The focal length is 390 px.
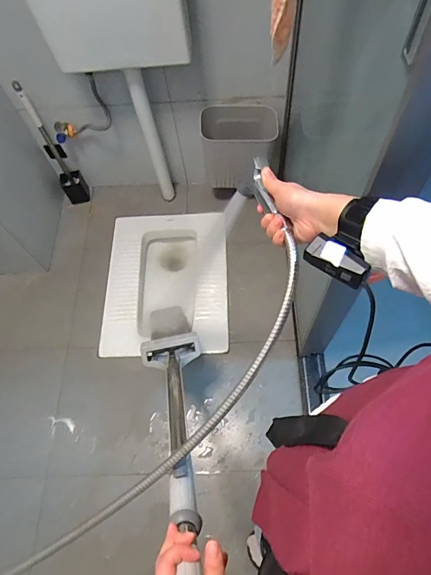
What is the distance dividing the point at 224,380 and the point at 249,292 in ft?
1.10

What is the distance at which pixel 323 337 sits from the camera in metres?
1.24

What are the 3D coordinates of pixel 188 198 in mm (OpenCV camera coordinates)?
(-111, -376, 1644)

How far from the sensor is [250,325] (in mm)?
1387

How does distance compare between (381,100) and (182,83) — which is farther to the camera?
(182,83)

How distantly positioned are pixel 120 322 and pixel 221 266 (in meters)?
0.43

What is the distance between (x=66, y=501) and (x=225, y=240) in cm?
100.6

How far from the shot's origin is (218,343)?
53.07 inches

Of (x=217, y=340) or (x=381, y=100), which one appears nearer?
(x=381, y=100)

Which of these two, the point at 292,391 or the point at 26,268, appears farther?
the point at 26,268

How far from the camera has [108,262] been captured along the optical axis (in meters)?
1.57

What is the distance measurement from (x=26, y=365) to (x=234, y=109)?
3.690 feet

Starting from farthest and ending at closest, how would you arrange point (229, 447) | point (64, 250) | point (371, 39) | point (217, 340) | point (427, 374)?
1. point (64, 250)
2. point (217, 340)
3. point (229, 447)
4. point (371, 39)
5. point (427, 374)

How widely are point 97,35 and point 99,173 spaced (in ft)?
2.00

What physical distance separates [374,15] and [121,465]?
1.30m

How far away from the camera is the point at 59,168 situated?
5.035 ft

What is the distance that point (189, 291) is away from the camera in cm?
153.0

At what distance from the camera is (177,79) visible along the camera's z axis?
1.22 m

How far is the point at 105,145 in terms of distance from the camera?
1444mm

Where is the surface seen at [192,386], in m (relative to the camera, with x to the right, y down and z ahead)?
(-0.075, 0.328, 1.287)

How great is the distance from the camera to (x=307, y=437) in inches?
14.51

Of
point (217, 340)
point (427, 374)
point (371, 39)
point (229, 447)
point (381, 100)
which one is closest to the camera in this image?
point (427, 374)

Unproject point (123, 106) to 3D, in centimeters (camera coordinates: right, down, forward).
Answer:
(-29.4, -58.2, 126.6)
